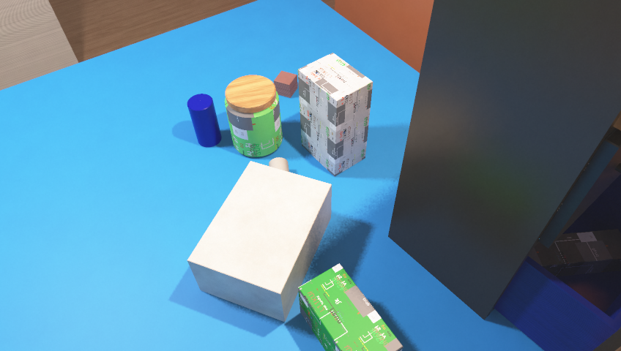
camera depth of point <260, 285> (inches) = 22
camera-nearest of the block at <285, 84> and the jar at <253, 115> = jar
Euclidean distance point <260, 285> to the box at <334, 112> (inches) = 11
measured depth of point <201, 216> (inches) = 29
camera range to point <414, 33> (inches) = 43
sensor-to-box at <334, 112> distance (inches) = 27
